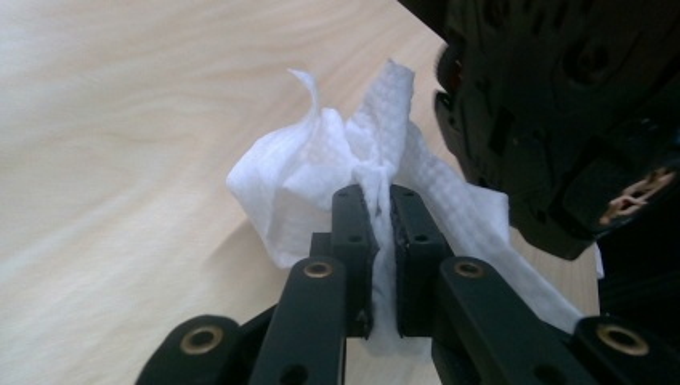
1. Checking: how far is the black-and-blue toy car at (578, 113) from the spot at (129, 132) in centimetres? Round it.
They're about 15 cm apart.
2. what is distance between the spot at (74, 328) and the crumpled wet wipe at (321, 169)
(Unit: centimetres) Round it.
Straight line: 8 cm.
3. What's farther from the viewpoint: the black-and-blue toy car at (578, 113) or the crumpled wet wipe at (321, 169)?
The crumpled wet wipe is further.
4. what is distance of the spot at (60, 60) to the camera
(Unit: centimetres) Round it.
Estimated at 14 cm.
